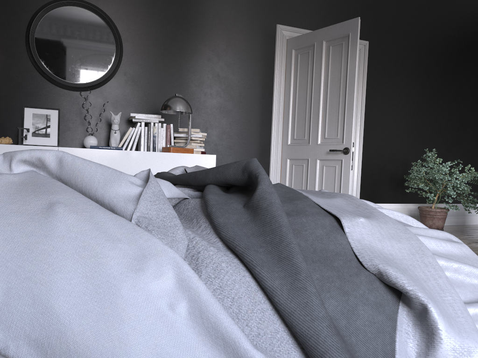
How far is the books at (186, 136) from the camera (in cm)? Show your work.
Edge pixels: (173, 134), (206, 136)
True span ~ 35.4 cm
Span in the image = sqrt((206 - 173)**2 + (136 - 134)**2) = 33 px
Focal length ~ 410 px
Distance from the camera = focal length * true span / span in the image = 410 * 35.4 / 33 = 439.8 cm
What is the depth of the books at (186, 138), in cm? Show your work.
Edge pixels: (174, 139), (205, 139)
True span ~ 34.1 cm
Span in the image = 205 - 174 = 31 px
Distance from the camera = focal length * true span / span in the image = 410 * 34.1 / 31 = 451.0 cm
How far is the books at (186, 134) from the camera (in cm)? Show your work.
Edge pixels: (174, 134), (206, 133)
True span ~ 36.1 cm
Span in the image = sqrt((206 - 174)**2 + (134 - 133)**2) = 32 px
Distance from the camera = focal length * true span / span in the image = 410 * 36.1 / 32 = 462.5 cm
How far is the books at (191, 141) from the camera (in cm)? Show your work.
Edge pixels: (174, 142), (204, 142)
True span ~ 32.5 cm
Span in the image = 204 - 174 = 30 px
Distance from the camera = focal length * true span / span in the image = 410 * 32.5 / 30 = 444.2 cm
